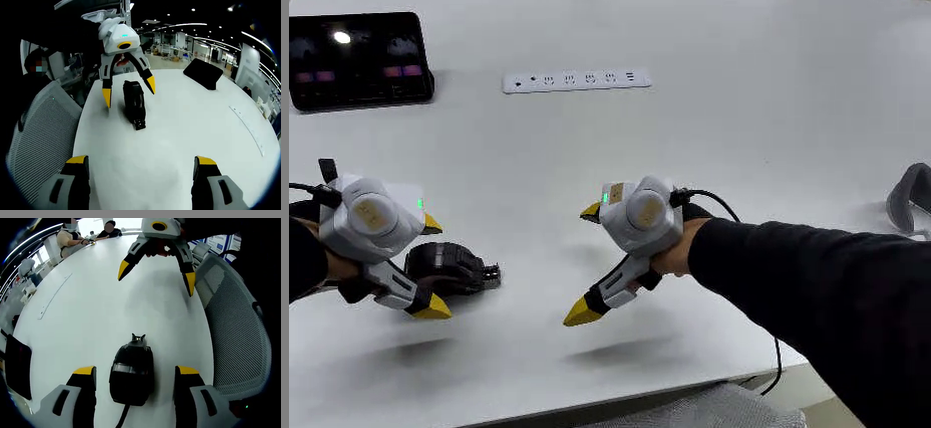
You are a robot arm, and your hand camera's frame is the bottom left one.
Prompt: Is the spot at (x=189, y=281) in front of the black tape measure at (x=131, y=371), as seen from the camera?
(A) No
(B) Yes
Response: A

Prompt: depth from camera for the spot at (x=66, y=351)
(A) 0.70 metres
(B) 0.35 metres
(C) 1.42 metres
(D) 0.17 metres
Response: D

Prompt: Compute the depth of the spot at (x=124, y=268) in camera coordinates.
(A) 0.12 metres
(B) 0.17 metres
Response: B

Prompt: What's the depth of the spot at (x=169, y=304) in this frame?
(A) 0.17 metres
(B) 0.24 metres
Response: B

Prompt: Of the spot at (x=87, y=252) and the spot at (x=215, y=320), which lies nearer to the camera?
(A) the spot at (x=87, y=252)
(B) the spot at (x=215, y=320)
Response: B

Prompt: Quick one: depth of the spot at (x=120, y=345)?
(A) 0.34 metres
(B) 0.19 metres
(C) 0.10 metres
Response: B

